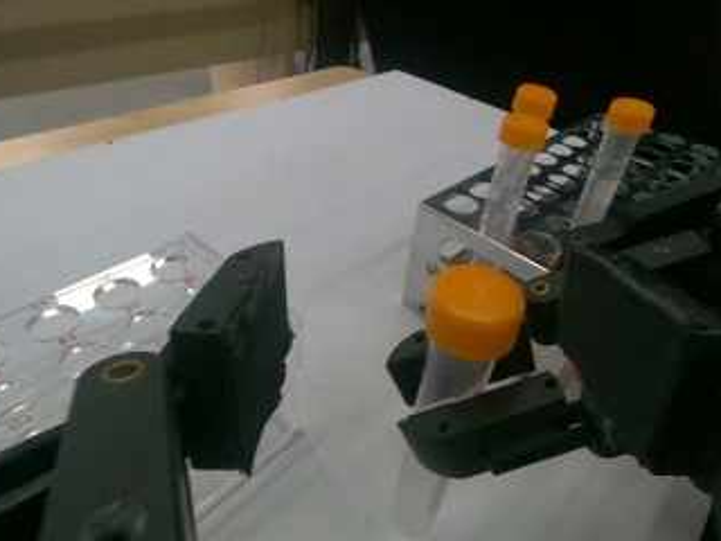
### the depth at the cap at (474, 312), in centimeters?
The cap at (474, 312) lies at roughly 11.7 cm from the camera.

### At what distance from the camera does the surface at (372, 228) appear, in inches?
The surface at (372, 228) has a depth from the camera of 14.6 in.

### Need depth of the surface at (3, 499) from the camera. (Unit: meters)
Looking through the camera, the surface at (3, 499) is about 0.063 m away.

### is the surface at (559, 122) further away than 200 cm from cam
No.

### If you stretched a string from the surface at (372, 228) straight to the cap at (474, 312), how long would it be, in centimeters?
The cap at (474, 312) lies at a distance from the surface at (372, 228) of about 25.7 cm.

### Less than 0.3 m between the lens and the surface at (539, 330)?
Yes.

